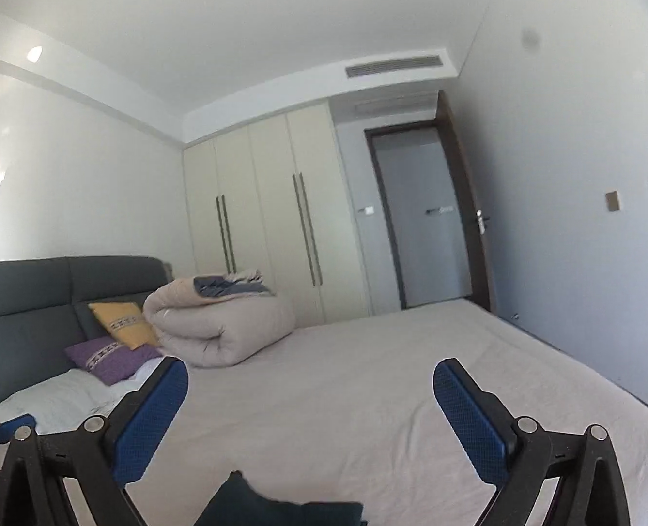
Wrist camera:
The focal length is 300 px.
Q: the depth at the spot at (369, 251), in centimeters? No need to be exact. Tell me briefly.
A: The depth of the spot at (369, 251) is 278 centimeters.
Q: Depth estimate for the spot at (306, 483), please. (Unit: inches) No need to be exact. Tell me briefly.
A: In camera coordinates, the spot at (306, 483) has a depth of 19 inches.
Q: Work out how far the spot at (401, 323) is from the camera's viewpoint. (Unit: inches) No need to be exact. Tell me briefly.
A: The spot at (401, 323) is at a depth of 64 inches.
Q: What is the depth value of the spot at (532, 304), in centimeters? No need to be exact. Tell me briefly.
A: From where the picture was taken, the spot at (532, 304) is about 169 centimeters away.
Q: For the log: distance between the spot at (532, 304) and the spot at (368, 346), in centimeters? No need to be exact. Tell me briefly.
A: Measured in 3D, the distance from the spot at (532, 304) to the spot at (368, 346) is 130 centimeters.
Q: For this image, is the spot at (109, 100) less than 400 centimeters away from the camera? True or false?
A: true
